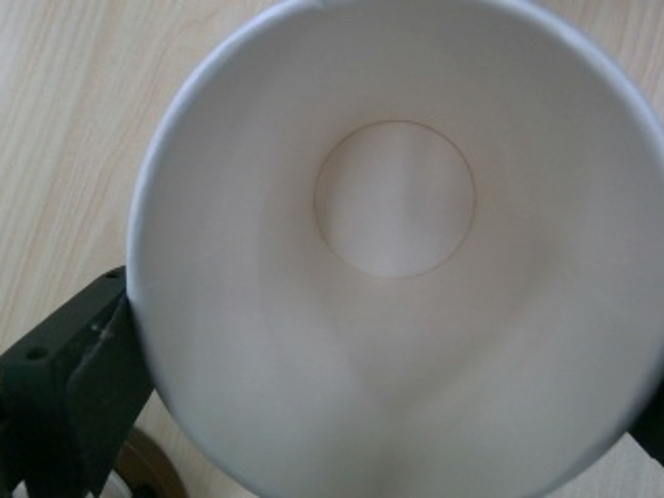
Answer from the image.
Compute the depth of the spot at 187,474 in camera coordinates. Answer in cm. 18.3 cm
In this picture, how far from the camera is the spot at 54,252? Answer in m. 0.192 m
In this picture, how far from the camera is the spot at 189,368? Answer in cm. 8.1 cm
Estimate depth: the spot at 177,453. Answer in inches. 7.2 in
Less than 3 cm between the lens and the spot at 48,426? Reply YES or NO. NO
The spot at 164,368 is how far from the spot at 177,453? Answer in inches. 5.1 in
